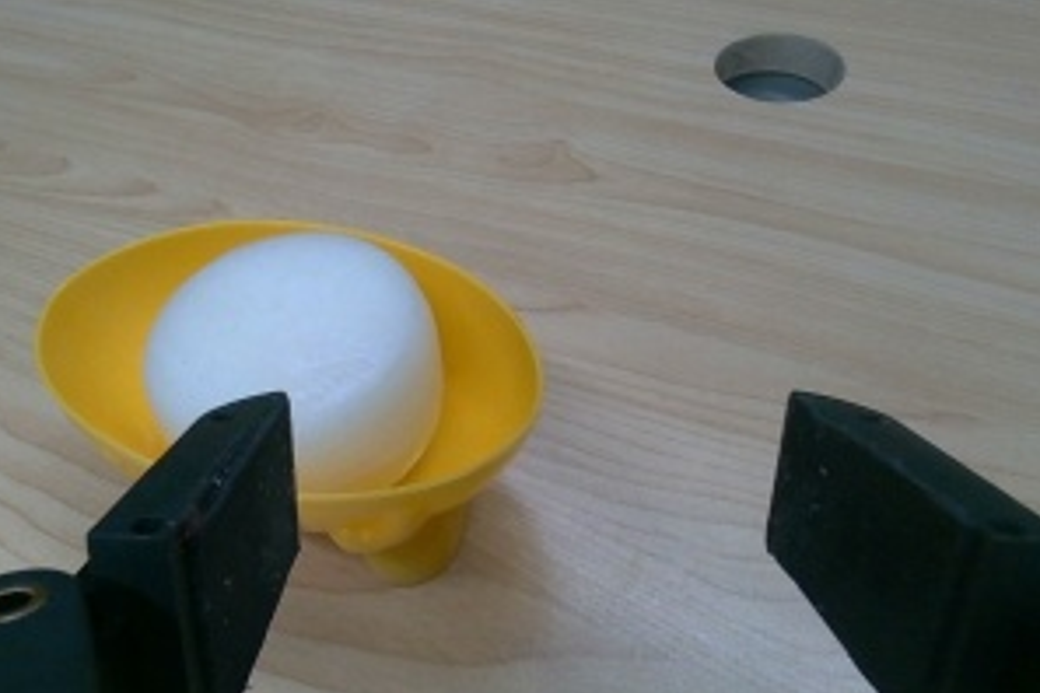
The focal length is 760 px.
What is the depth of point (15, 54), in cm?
38.3
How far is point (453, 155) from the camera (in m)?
0.297
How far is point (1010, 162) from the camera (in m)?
0.262
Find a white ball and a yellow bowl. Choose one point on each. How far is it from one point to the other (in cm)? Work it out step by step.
White ball: pixel (299, 320), depth ~ 16.3 cm
Yellow bowl: pixel (397, 526), depth ~ 15.7 cm
Offset in the image plane ~ 4.8 cm
Depth offset = 16.3 - 15.7 = 0.6 cm
Straight-line distance = sqrt(offset in the image plane**2 + depth offset**2) = sqrt(4.8**2 + 0.6**2) = 4.8 cm
